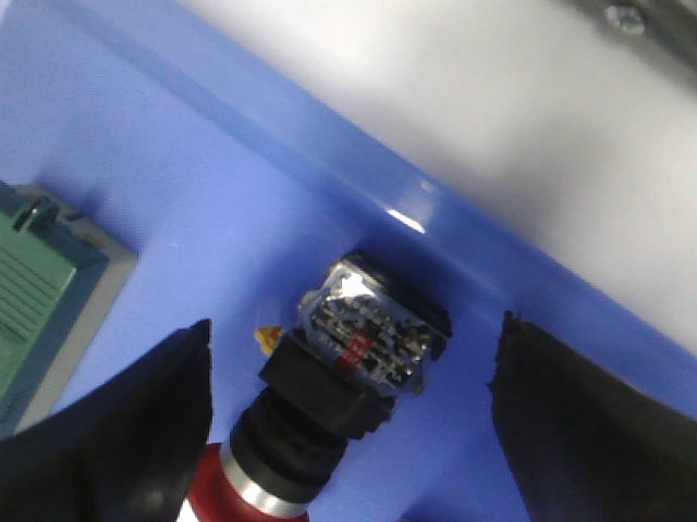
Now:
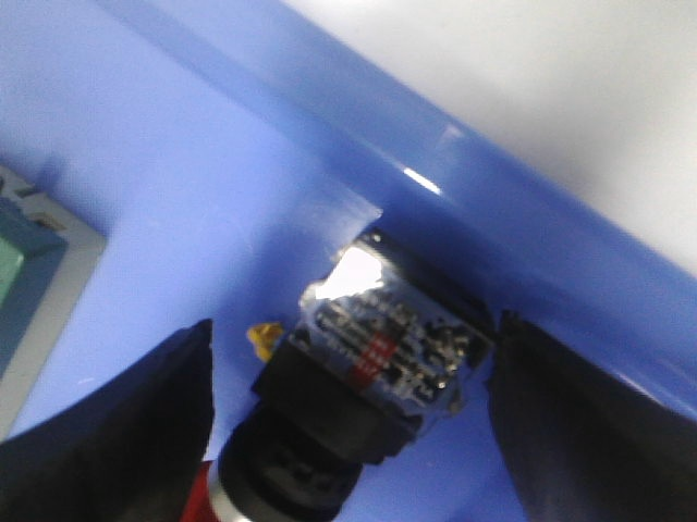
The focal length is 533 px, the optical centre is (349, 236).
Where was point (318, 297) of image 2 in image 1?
[312, 302]
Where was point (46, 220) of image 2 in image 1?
[89, 240]
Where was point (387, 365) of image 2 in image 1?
[366, 356]
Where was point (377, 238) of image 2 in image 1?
[360, 257]
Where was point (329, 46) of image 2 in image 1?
[323, 110]
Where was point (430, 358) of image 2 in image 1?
[399, 350]
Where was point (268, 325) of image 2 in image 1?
[271, 327]
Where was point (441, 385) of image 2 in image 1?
[408, 372]
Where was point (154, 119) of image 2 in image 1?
[180, 157]
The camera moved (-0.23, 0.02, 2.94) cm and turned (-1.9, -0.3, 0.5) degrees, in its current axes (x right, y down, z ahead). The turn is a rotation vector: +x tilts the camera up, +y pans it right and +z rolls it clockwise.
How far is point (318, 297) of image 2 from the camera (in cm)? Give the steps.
In image 1: (312, 302)
Lens distortion: small
Corrected for the turn = (312, 302) rotated by (1.9, 0.3, -0.5) degrees = (315, 284)
Parallax in y = 284 - 297 = -13 px
Pixels from centre = 284 - 236 = 48 px
Depth = (focal length · move down - pixels from centre · move ahead) / parallax = (533 · 0.02 - 48 · 2.94) / (-13) = (10.66 - 141.12) / (-13) = -130.46 / (-13) = 10.0 cm
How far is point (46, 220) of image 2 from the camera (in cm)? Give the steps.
In image 1: (89, 240)
Lens distortion: small
Corrected for the turn = (89, 240) rotated by (1.9, 0.3, -0.5) degrees = (92, 225)
Parallax in x = 92 - 46 = 46 px
Pixels from centre = 92 - 349 = -257 px
Depth = (focal length · move right - pixels from centre · move ahead) / parallax = (533 · (-0.23) - (-257) · 2.94) / 46 = (-122.59 - (-755.58)) / 46 = 632.99 / 46 = 13.8 cm
